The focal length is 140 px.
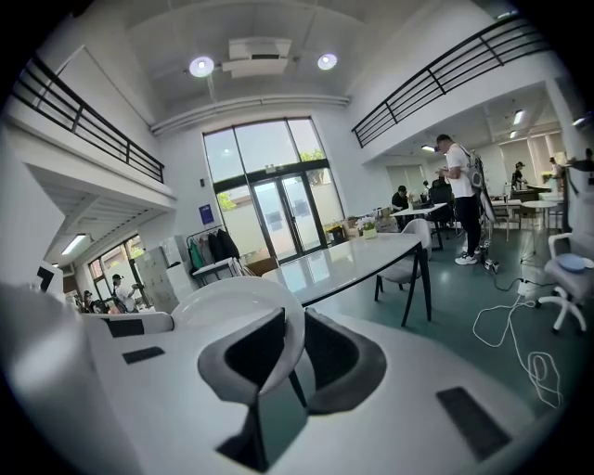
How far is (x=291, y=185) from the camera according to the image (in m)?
3.833

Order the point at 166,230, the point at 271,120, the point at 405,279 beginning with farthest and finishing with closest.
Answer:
the point at 271,120
the point at 166,230
the point at 405,279

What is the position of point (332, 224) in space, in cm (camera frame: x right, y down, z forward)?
(108.9, -45.1, 415.6)

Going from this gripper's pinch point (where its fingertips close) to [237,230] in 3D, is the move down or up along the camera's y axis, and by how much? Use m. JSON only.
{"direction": "up", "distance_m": 0.297}

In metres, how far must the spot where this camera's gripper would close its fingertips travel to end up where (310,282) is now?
0.664

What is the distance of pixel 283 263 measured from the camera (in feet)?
12.517

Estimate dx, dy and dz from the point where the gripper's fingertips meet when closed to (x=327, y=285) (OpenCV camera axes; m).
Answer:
(0.153, 0.166, 0.542)

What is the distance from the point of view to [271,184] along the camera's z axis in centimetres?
369.6

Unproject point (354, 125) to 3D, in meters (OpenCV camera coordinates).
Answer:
(1.957, -3.907, 3.816)

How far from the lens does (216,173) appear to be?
3243mm

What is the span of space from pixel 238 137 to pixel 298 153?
5.936ft

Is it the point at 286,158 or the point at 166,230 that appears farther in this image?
the point at 286,158

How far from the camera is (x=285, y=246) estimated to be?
3840 mm

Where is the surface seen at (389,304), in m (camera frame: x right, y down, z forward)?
(0.920, 0.646, 1.175)

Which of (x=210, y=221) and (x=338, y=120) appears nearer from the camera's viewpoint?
(x=210, y=221)

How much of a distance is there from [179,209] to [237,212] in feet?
4.784

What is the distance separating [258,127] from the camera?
3.496m

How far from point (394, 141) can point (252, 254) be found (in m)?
4.851

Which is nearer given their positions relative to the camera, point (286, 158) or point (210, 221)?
point (210, 221)

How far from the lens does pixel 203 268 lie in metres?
2.323

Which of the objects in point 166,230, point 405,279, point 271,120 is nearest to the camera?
point 405,279

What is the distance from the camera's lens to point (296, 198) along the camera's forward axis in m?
3.871

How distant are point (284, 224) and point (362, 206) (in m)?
2.505

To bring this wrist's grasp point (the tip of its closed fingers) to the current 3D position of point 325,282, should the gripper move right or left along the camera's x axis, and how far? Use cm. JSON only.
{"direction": "right", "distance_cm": 15.1}

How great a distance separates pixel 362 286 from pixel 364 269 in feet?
4.105

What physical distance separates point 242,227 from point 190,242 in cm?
132.0

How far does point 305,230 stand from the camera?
395.4 centimetres
